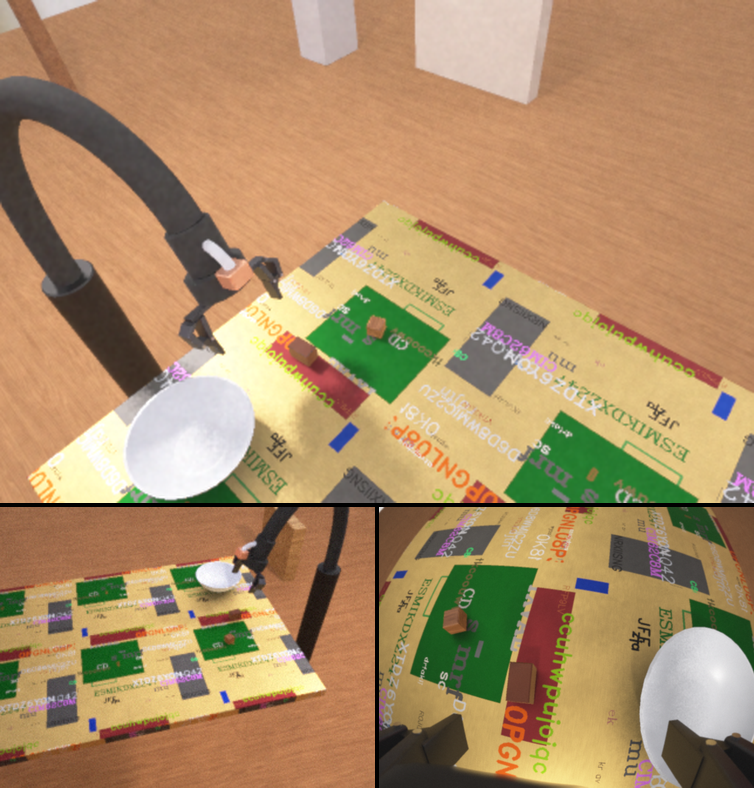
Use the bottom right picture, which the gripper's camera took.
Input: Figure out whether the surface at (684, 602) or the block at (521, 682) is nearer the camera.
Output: block at (521, 682)
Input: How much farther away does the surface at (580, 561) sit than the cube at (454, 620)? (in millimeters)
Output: 53
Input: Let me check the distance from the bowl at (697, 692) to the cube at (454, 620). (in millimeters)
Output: 299
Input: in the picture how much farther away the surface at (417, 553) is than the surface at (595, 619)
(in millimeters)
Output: 51
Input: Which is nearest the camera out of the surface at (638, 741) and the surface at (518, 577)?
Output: surface at (638, 741)
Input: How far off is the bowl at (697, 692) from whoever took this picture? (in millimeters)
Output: 191
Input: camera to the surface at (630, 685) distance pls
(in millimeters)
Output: 199
